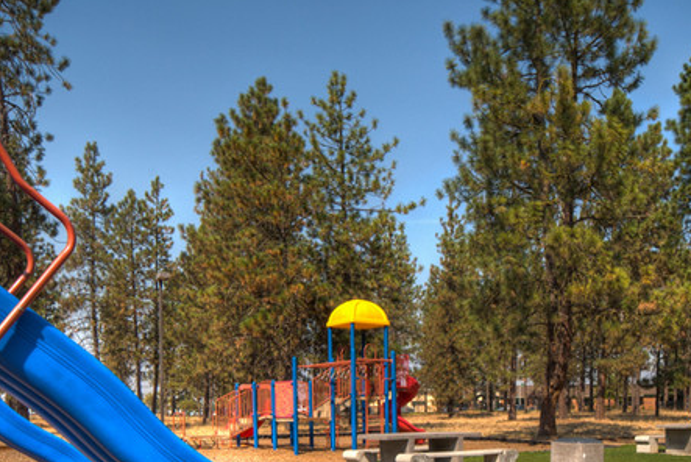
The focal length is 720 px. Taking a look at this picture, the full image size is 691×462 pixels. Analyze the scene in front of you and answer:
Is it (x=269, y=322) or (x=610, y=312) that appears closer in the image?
(x=610, y=312)

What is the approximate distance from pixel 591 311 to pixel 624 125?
5504 millimetres

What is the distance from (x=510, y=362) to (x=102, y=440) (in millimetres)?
43759

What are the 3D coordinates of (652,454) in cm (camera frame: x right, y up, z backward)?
(816, -588, -1752)

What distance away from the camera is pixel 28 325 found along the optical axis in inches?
154

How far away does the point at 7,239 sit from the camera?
23.9m

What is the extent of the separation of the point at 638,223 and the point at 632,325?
113 inches

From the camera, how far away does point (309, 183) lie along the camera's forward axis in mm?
28761

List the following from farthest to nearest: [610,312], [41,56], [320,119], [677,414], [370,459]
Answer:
[677,414] > [320,119] > [41,56] > [610,312] > [370,459]

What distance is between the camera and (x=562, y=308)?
66.9ft

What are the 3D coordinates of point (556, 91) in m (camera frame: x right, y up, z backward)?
(6.20, 3.92, -21.17)

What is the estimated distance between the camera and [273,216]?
2770cm

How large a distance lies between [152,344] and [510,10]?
32.0m

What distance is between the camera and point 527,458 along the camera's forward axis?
16766 millimetres

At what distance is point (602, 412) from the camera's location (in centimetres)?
4918

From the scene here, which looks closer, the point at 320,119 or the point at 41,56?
the point at 41,56

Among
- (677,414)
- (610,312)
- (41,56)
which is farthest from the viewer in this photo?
(677,414)

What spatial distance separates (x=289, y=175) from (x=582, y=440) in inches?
784

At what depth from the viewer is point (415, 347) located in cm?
5620

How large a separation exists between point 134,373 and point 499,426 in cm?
2607

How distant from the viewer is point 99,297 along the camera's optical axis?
47204 millimetres

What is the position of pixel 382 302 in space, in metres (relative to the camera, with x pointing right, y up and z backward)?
(1.97, -3.56, -34.87)

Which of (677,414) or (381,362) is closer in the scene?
(381,362)
